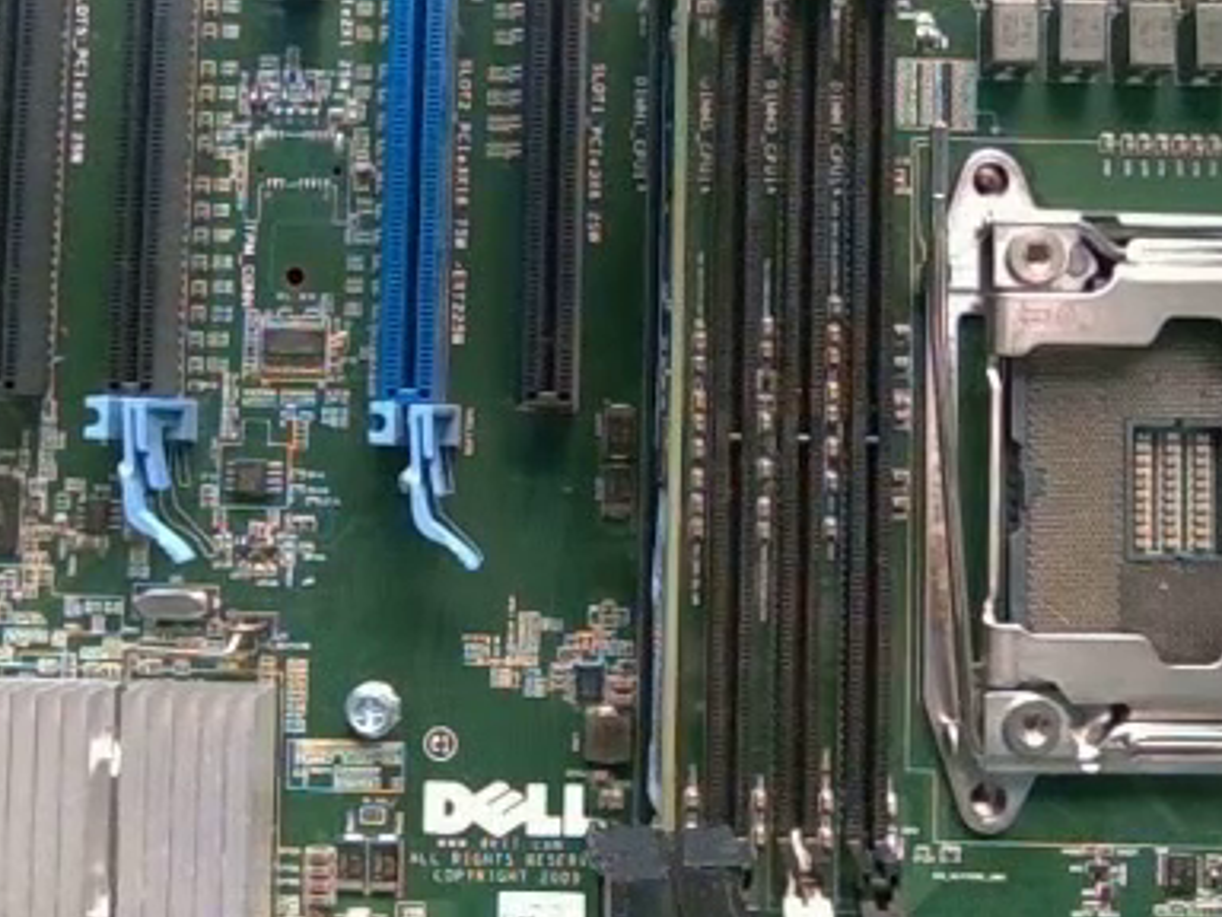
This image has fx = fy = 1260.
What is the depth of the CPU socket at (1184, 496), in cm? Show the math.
Actual span: about 8.4 cm
Edges: (1180, 772), (1190, 215)
Apparent span = sqrt((1190 - 1180)^2 + (772 - 215)^2) = 557 px
Distance from the camera = focal length * actual span / apparent span = 1260 * 8.4 / 557 = 19.0 cm
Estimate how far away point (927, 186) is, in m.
0.195
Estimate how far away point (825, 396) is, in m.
0.191
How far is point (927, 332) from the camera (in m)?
0.191
